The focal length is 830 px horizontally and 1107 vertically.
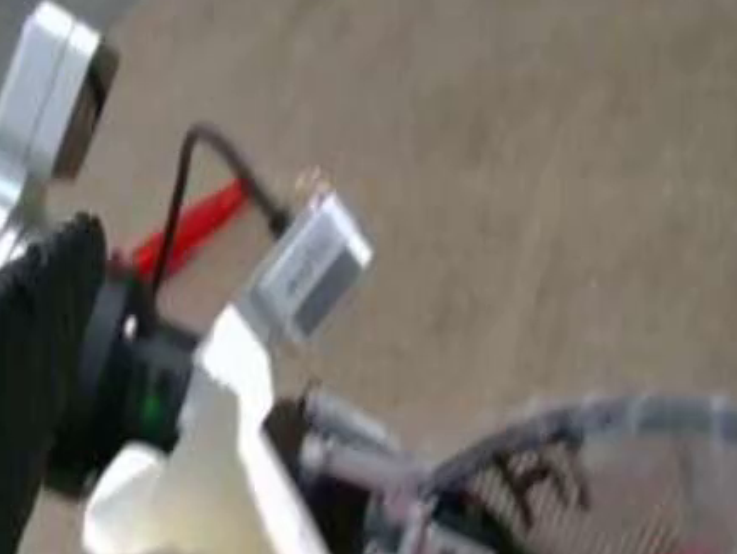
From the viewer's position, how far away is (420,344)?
2.914 ft

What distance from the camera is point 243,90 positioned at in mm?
1400

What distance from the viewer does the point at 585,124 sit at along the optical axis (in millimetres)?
1003

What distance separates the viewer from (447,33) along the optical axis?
126.3 centimetres

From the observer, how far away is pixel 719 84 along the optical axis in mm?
957

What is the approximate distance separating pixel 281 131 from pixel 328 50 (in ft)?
0.549

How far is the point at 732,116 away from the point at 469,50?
1.330ft

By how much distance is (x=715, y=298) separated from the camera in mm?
777

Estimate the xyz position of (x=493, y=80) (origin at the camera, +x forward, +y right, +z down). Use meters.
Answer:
(1.132, 0.172, -0.202)

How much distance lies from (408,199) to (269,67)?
47.6cm

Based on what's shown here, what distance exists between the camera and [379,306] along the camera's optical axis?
94.6cm

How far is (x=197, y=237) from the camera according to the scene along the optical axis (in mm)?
1137

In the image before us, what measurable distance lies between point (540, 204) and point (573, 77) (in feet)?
0.628

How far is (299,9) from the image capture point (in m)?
1.515

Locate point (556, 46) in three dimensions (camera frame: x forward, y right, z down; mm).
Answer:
(1127, 258, -237)

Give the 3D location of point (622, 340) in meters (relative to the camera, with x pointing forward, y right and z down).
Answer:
(0.789, 0.243, 0.045)
